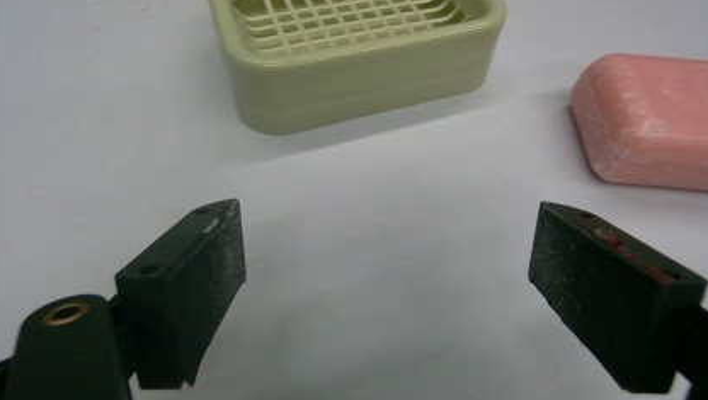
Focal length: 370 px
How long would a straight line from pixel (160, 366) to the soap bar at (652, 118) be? The distance is about 6.5 in.
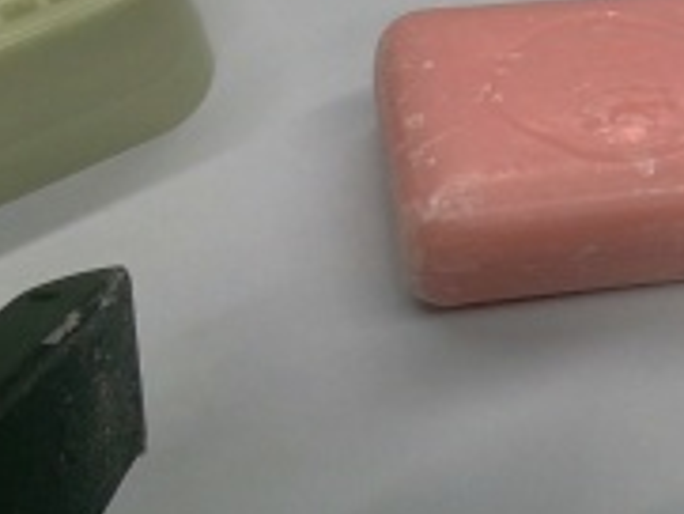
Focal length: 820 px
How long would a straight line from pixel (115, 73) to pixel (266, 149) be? The distance is about 1.3 in.
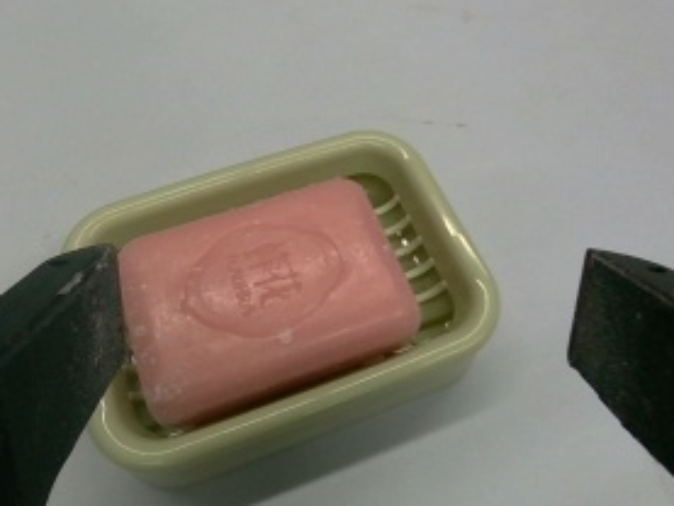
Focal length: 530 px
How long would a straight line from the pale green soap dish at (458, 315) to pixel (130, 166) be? The distance is about 5.5 in.
